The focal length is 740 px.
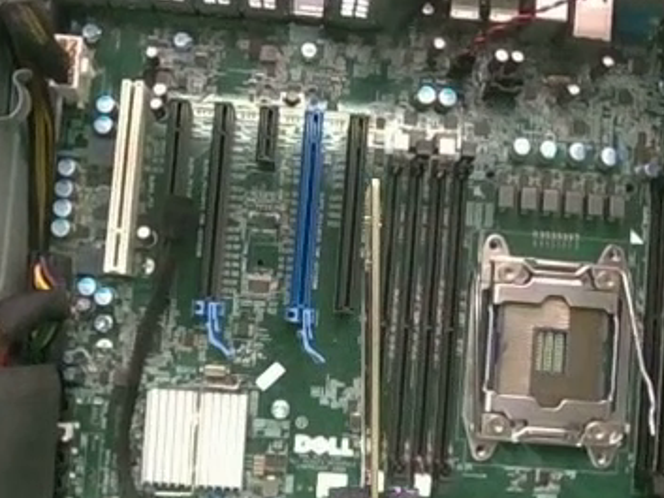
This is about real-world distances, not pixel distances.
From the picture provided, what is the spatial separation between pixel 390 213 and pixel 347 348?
65mm

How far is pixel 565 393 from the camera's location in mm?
335

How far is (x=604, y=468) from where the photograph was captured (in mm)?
336

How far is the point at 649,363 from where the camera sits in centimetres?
33.8

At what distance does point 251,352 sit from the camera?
333 millimetres

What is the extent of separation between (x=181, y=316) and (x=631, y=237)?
0.693 ft

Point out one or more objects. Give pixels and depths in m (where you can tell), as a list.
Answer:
- ram (375,369)
- empty CPU socket (548,350): 0.338 m

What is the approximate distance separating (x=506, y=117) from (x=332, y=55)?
0.087m

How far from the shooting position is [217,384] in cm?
33.0

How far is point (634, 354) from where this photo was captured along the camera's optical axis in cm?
34.0

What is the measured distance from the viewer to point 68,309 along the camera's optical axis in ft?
0.925

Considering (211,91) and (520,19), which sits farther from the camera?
(211,91)

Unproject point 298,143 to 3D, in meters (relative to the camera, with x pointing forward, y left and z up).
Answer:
(0.343, 0.016, 0.048)

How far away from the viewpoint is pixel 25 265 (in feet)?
1.073

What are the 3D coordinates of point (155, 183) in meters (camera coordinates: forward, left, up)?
(0.338, 0.080, 0.030)

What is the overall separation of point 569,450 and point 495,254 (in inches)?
3.78
